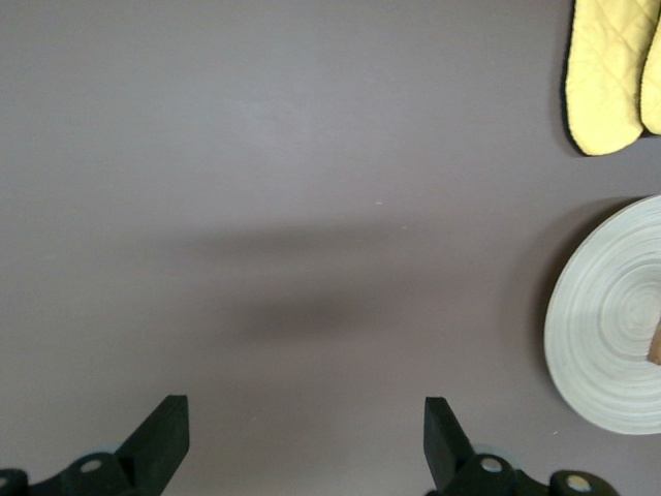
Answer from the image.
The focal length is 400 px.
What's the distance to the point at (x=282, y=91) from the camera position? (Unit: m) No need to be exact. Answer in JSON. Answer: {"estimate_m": 0.40}
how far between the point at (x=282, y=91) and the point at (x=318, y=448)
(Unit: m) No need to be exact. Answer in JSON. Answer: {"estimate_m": 0.41}
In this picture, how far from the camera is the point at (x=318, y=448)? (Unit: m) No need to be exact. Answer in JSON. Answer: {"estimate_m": 0.48}
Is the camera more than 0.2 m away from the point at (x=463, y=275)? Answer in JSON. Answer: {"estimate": true}
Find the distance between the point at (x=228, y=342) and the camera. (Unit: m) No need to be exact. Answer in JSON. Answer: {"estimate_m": 0.44}
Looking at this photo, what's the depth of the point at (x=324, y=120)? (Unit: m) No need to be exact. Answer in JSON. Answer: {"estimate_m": 0.41}
